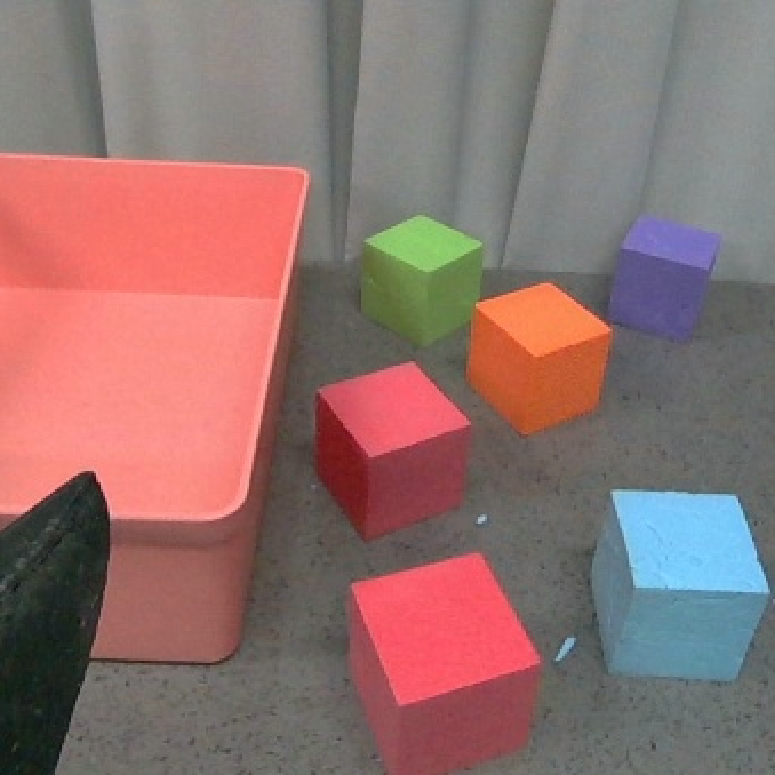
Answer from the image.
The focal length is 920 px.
I'm teleoperating. How do I nudge the gripper in its own frame to get to the blue block at (x=682, y=593)?
(A) 111 mm right; 219 mm down; 202 mm forward
(B) 111 mm left; 219 mm up; 202 mm forward
(C) 111 mm right; 219 mm up; 202 mm forward
(D) 111 mm left; 219 mm down; 202 mm forward
A
Work out whether, in its camera frame, the gripper shifts up or down to point straight at the pink cube at (x=442, y=659).
(A) up
(B) down
B
How far should I advance the hand so its fingertips are level with the pink cube at (x=442, y=659)?
(A) 328 mm
(B) 165 mm
(C) 1295 mm
(D) 651 mm
B
